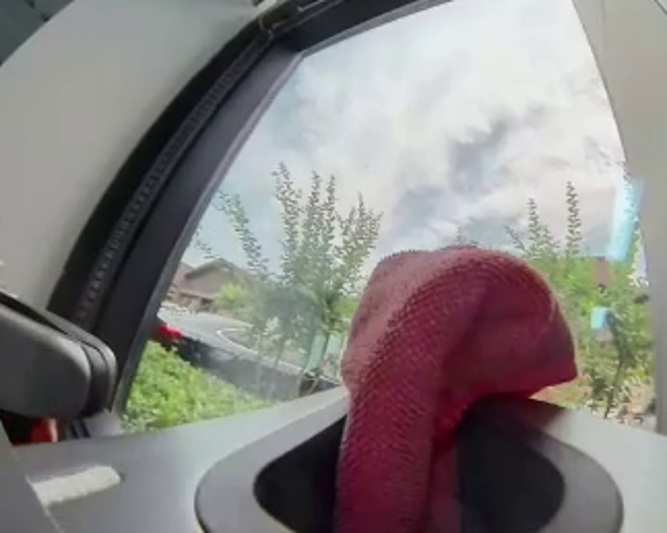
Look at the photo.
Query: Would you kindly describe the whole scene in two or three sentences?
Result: The view appears to be from inside a vehicle, with pale panels and dark trim around a large window. A dark red textured cloth stands out in the foreground, in front of a dark rounded opening. Outside there are green shrubs, slender leafy trees, a paved area, a building and a cloudy sky.
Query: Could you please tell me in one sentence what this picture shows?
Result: A dark red textured cloth is in front of a window that looks out on leafy plants and a cloudy sky, in what appears to be a vehicle interior.
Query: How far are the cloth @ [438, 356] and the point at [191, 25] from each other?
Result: 71.1 centimeters
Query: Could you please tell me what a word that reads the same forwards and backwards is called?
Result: It is called a palindrome.
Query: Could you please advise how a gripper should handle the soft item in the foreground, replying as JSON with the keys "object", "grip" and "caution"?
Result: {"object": "dark red cloth", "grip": "pinch a loose fold gently but firmly", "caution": "lift slowly so the fabric does not snag on nearby edges"}
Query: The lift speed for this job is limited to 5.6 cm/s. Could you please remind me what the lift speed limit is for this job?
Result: The lift speed limit is 5.6 cm/s.
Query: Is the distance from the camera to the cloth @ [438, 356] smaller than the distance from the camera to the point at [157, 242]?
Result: Yes
